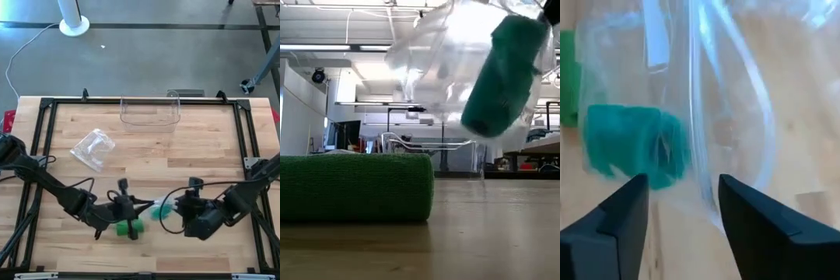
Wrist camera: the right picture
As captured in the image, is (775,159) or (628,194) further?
(775,159)

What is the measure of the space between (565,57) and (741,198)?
0.249 m

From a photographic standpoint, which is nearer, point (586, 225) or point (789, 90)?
point (586, 225)

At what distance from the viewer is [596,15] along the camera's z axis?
0.320m

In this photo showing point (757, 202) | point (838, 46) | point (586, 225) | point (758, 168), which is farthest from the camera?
point (838, 46)

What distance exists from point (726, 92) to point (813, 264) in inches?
11.84

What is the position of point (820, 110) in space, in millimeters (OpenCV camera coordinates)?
(168, -41, 383)

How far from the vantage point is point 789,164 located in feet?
1.085

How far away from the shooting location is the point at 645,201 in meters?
0.092

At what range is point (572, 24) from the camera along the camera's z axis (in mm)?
306

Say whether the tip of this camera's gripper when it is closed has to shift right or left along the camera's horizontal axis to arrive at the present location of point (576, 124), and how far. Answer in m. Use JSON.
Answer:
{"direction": "left", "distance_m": 0.125}

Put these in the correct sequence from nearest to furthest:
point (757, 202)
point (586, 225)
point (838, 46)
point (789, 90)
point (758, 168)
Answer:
point (586, 225) < point (757, 202) < point (758, 168) < point (789, 90) < point (838, 46)

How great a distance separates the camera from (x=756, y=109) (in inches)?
13.68

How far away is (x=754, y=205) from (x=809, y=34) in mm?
439

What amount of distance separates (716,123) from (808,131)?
13.2 centimetres

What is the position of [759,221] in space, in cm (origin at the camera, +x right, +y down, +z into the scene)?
(1.6, 2.3, 7.4)

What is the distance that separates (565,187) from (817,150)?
312mm

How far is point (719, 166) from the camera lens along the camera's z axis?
29.6 centimetres

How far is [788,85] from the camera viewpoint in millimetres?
382

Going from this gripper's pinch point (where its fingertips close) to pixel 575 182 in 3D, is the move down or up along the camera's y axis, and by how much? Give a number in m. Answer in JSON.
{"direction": "down", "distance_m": 0.024}

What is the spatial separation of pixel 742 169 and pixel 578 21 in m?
0.283

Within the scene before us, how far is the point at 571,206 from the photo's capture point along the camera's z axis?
0.754 ft

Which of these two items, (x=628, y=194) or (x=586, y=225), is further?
(x=628, y=194)

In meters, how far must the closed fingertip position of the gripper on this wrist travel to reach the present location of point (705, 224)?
0.174

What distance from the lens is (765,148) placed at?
32.9 centimetres

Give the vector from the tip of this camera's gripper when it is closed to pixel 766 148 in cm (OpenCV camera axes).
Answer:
(8.7, -0.9, 22.0)

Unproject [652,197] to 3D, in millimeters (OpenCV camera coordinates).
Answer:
(-50, 61, 259)
